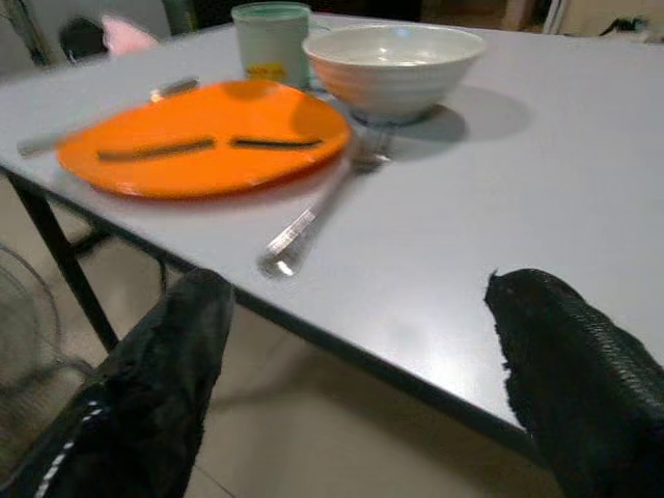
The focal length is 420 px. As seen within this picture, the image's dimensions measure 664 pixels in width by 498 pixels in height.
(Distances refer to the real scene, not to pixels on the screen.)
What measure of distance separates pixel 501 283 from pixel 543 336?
19mm

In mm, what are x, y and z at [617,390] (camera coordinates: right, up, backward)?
(42, -21, -61)

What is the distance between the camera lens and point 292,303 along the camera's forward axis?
0.738 feet

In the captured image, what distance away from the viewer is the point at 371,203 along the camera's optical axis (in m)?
0.291

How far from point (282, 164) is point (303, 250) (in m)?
0.075

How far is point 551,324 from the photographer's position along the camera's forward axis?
76 mm

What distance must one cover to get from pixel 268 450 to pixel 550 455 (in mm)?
843

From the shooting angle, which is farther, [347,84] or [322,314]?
[347,84]

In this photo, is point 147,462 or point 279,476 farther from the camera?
point 279,476

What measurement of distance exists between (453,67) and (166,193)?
0.231 metres

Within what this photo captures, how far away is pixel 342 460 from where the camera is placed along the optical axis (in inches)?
31.88

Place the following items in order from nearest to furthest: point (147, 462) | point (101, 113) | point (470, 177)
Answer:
1. point (147, 462)
2. point (470, 177)
3. point (101, 113)

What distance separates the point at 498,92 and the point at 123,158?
0.369m

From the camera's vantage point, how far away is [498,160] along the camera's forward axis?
0.334 meters

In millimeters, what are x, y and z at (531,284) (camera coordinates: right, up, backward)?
(41, -8, -86)

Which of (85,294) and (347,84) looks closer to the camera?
(347,84)

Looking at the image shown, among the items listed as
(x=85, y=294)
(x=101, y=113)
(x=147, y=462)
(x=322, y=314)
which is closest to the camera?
(x=147, y=462)

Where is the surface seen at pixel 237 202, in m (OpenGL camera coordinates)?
(-0.065, 0.031, -0.294)

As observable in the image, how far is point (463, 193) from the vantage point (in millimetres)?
299

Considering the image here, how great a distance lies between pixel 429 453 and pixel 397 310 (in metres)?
0.717

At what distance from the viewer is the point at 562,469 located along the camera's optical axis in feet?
0.238

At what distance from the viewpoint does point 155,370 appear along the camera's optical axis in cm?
6.4

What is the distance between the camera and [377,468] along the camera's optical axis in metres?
0.801
